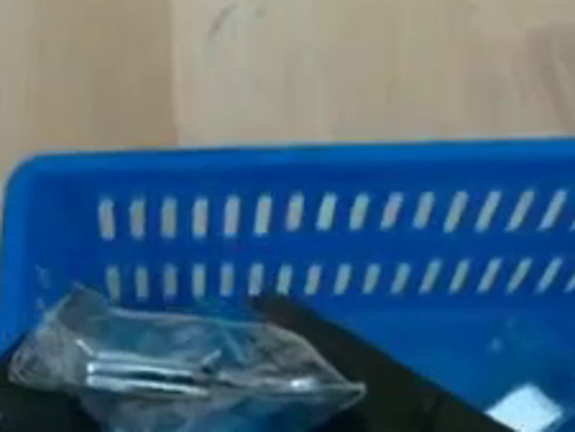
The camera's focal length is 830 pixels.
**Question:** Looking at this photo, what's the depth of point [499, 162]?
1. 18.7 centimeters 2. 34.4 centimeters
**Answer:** 1.

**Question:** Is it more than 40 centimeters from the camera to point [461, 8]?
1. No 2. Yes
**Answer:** 1.

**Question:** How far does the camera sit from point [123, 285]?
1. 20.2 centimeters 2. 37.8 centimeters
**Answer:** 1.

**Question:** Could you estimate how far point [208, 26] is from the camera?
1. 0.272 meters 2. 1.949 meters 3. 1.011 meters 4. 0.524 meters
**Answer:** 1.

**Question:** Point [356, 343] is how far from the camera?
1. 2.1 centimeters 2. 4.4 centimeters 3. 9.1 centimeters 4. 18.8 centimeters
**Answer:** 3.

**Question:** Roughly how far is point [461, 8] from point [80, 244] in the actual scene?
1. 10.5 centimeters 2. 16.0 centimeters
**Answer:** 2.

